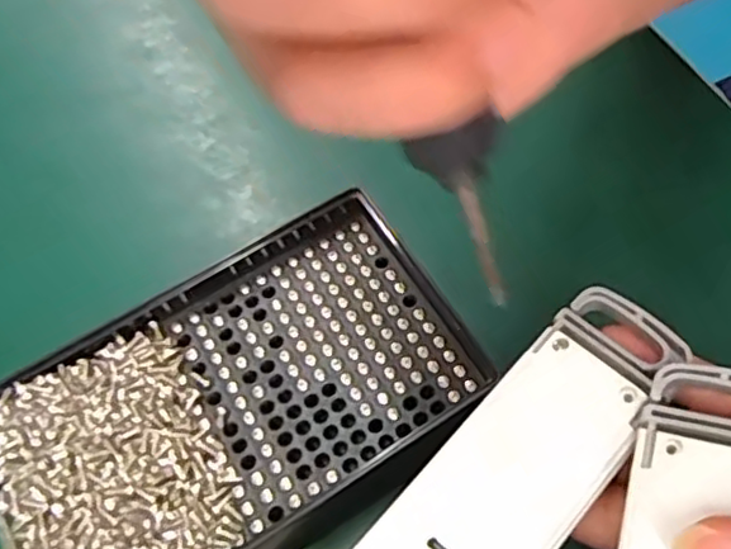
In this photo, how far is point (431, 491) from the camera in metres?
0.20

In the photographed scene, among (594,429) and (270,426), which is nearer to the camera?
(594,429)

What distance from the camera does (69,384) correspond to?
25.3 cm

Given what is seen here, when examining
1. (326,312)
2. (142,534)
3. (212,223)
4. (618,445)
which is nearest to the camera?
(618,445)

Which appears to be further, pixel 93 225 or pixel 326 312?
pixel 93 225

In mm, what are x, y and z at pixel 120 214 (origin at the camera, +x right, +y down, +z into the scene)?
(-90, -22, 309)

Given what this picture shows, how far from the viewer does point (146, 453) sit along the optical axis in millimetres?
237

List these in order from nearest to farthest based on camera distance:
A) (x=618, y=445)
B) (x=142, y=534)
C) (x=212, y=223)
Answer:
(x=618, y=445)
(x=142, y=534)
(x=212, y=223)

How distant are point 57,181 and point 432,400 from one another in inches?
6.90

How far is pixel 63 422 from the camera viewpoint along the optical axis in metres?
0.24

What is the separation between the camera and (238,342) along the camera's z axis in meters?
0.26

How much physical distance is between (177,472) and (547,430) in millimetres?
108

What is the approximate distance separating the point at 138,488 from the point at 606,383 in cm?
13.4

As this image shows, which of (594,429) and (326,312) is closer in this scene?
(594,429)

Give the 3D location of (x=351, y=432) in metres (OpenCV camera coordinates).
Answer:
(-0.003, 0.047, 0.234)

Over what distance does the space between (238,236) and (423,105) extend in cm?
18.4

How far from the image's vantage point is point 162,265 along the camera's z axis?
0.30 meters

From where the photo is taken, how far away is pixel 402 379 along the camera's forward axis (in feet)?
0.78

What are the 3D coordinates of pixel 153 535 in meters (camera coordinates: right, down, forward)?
(-0.056, 0.071, 0.223)

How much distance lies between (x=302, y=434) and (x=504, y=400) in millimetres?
65

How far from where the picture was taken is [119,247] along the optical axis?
0.994 feet

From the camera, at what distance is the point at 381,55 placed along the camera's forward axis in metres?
0.12
